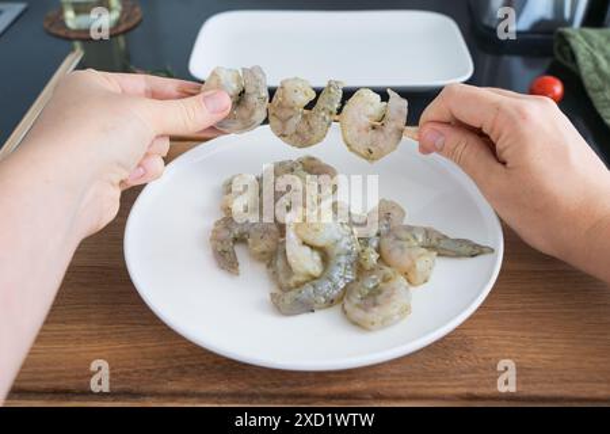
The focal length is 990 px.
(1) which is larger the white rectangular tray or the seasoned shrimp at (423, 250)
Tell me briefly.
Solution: Going with the white rectangular tray.
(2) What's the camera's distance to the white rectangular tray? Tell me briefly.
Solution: The camera is 1078 mm from the white rectangular tray.
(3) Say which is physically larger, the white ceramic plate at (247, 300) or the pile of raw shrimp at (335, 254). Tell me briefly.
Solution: It'd be the white ceramic plate.
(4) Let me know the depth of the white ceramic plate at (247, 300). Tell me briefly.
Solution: 679 mm, roughly.
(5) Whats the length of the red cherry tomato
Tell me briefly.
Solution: 31 mm.
